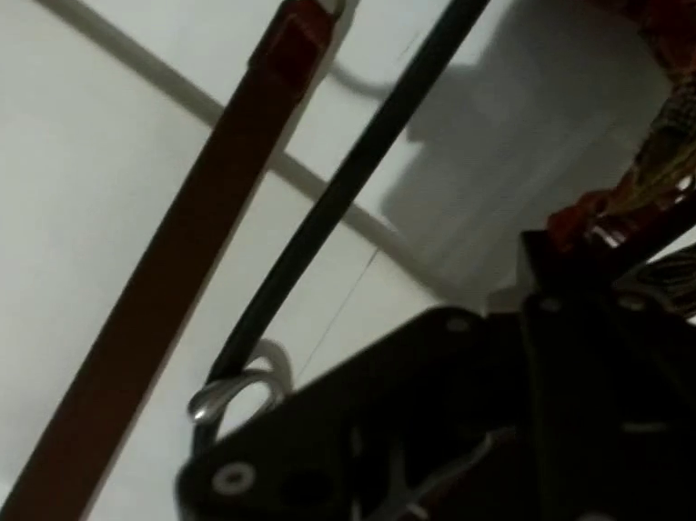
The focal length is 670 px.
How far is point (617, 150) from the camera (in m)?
0.34
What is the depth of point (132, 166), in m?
0.24
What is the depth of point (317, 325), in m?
0.26
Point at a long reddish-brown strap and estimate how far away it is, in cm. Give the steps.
Location: (85, 431)
Edge pixels: (144, 252), (204, 285)
Apparent span = √((204 - 144)² + (285 - 252)²) = 68 px
Real span ≈ 2.3 cm
Depth = focal length · real span / apparent span = 670 · 2.3 / 68 = 22.7 cm
